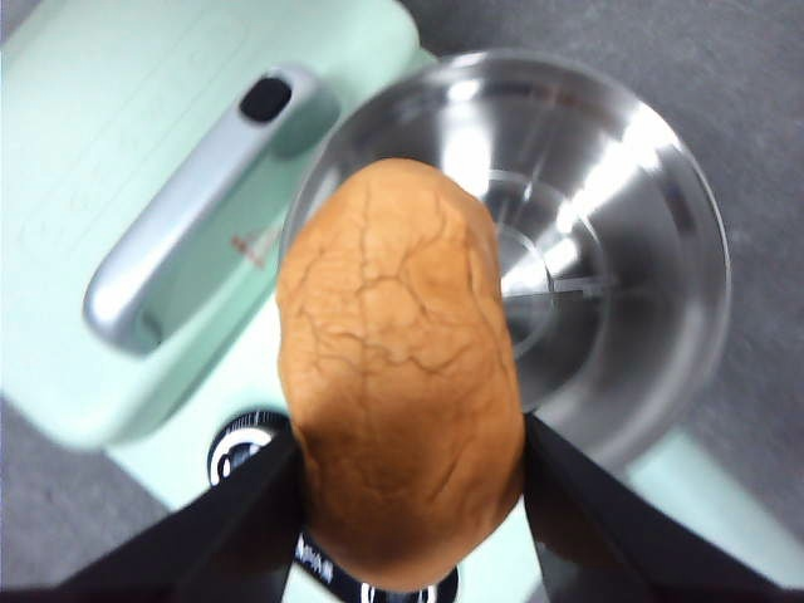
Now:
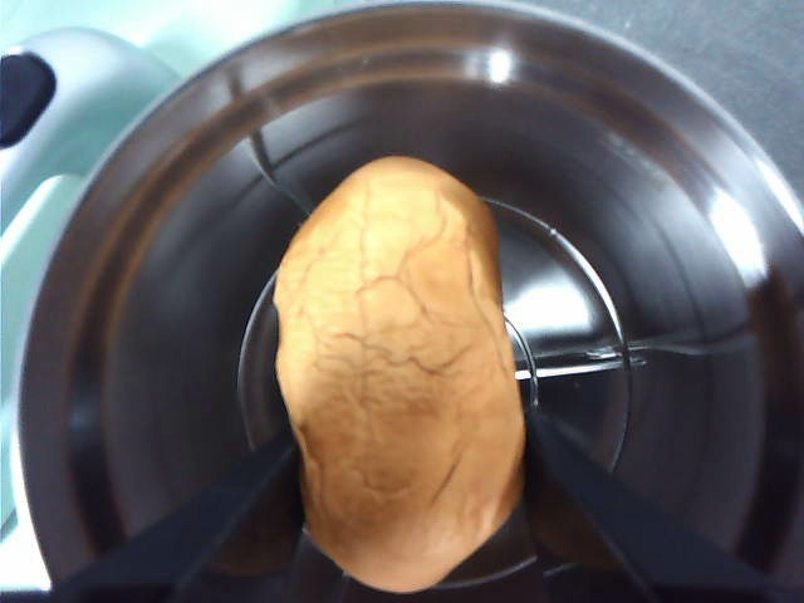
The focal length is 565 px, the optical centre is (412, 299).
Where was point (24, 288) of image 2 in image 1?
[232, 233]
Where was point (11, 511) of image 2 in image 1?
[182, 400]
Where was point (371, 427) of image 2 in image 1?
moved
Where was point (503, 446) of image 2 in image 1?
moved
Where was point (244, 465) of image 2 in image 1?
on the gripper
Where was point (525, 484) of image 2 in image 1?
on the gripper
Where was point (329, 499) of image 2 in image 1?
moved
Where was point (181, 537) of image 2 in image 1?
on the gripper
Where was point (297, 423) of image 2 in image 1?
on the gripper
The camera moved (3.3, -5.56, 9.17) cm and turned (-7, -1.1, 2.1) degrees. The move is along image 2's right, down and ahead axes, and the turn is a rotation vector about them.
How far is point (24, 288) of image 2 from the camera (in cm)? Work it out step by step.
In image 1: (232, 233)
Lens distortion: small
Corrected for the turn = (232, 233) rotated by (7, 1.1, -2.1) degrees = (237, 169)
Disparity in x = 237 - 24 = 213 px
Pixels from centre = 237 - 412 = -175 px
Depth = (focal length * move right - pixels from centre * move ahead) / disparity = (565 * 3.3 - (-175) * 9.17) / 213 = (1864.5 - (-1604.75)) / 213 = 3469.25 / 213 = 16.3 cm
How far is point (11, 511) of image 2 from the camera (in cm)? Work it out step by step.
In image 1: (182, 400)
Lens distortion: small
Corrected for the turn = (182, 400) rotated by (7, 1.1, -2.1) degrees = (200, 337)
Disparity in x = 200 - 11 = 189 px
Pixels from centre = 200 - 412 = -212 px
Depth = (focal length * move right - pixels from centre * move ahead) / disparity = (565 * 3.3 - (-212) * 9.17) / 189 = (1864.5 - (-1944.04)) / 189 = 3808.54 / 189 = 20.2 cm
